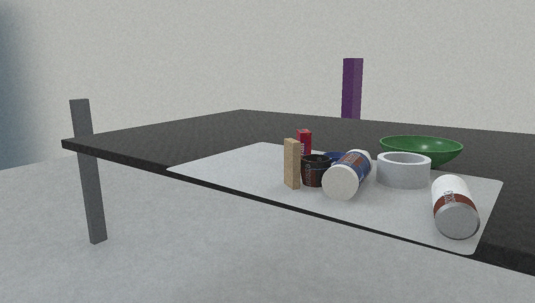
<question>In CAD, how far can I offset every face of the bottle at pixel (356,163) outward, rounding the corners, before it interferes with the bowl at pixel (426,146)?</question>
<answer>About 47 mm</answer>
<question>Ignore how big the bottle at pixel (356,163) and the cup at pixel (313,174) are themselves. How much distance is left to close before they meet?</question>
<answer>About 6 mm</answer>
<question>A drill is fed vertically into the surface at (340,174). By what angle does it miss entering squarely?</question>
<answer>About 90°</answer>
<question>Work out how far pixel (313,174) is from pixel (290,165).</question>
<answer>About 47 mm</answer>
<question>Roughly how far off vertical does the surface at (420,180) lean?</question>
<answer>About 0°</answer>
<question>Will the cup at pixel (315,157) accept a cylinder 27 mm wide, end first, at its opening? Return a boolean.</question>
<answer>True</answer>
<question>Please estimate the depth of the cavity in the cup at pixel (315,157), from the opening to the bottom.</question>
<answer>About 49 mm</answer>
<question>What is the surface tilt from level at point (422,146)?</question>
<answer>About 46°</answer>
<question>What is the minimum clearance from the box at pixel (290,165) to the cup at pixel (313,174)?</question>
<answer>About 11 mm</answer>
